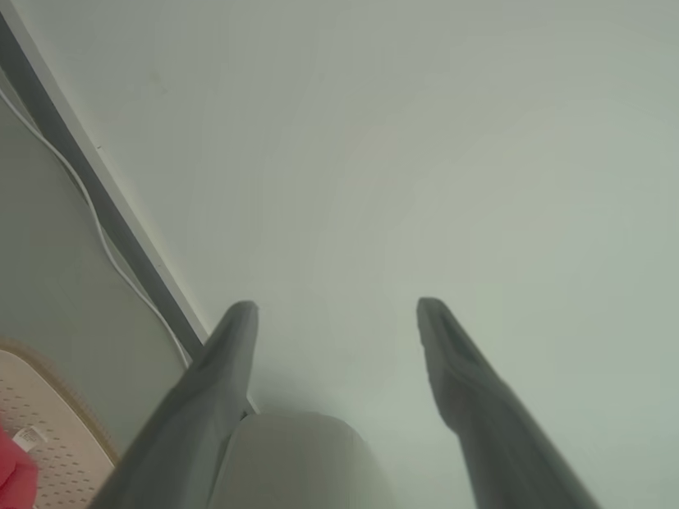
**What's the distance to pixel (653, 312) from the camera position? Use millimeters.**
About 615mm.

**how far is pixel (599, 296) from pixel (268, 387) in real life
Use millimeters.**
approx 640mm

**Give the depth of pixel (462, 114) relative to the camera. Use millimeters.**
Looks like 501mm.

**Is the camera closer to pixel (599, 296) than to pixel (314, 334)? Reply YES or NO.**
YES

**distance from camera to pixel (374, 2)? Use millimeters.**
Estimated at 447mm.

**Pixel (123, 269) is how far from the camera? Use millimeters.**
Looks like 682mm.

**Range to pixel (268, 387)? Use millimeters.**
Somewhere near 851mm.

